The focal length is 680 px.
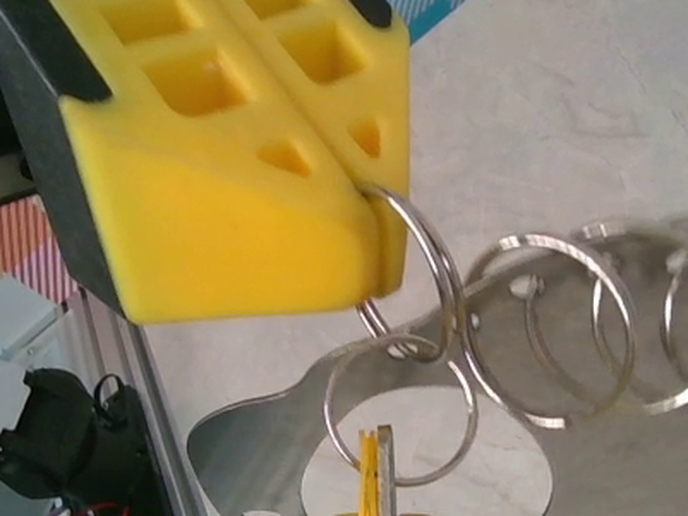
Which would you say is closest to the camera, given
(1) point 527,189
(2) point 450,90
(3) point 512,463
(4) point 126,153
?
(4) point 126,153

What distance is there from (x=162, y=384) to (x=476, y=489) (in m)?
0.350

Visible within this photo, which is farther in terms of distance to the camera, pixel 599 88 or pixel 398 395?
pixel 599 88

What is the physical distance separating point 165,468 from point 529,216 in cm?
37.9

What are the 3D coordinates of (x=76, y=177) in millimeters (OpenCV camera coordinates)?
(-33, -10, 86)

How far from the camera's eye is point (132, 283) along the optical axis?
9.1 cm

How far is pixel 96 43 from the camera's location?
8.3 centimetres

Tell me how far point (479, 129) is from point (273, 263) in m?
0.582

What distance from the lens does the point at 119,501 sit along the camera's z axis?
0.564 m

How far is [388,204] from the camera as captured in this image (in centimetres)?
8.1

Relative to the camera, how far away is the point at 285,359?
59.1 centimetres

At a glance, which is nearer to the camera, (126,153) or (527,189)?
(126,153)

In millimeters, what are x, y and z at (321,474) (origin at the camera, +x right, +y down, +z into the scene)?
(-17, 163, 500)

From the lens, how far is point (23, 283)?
806mm

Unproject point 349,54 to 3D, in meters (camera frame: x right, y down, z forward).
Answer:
(0.001, -0.029, 0.097)

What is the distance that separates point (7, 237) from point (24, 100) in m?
0.754

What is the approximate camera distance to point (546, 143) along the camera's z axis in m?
0.583

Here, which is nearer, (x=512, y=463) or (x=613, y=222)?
(x=512, y=463)

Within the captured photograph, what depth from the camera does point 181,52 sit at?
3.36 inches

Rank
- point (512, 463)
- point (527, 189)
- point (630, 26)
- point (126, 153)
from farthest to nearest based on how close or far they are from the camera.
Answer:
point (630, 26) → point (527, 189) → point (512, 463) → point (126, 153)

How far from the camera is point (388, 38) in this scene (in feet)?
0.318

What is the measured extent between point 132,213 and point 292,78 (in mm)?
26

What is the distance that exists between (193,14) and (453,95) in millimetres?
625
